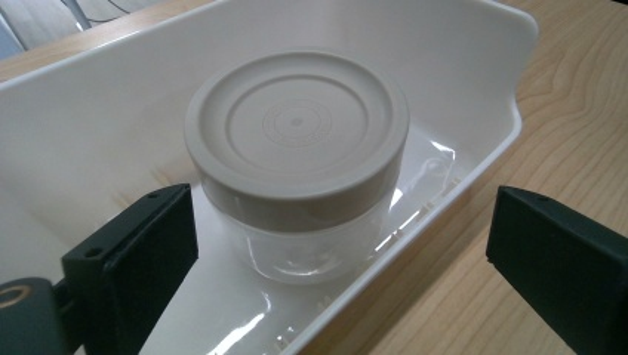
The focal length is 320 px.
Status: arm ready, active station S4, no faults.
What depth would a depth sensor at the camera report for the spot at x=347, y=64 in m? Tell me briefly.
I'd say 0.129m.
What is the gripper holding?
Nothing; it's open.
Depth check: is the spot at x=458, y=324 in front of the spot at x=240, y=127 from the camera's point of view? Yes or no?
no
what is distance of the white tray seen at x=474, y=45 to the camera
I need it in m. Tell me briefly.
Roughly 0.171m from the viewpoint.
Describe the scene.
A clear round container with a pale lid stands in a glossy white tray on a wood-grain surface. Two dark gripper fingers reach in from the left and right edges of the view.
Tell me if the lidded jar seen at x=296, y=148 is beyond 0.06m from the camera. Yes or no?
yes
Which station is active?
S4
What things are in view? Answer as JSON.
["clear container with a round pale lid", "white tray", "wood-grain surface", "black gripper fingers"]
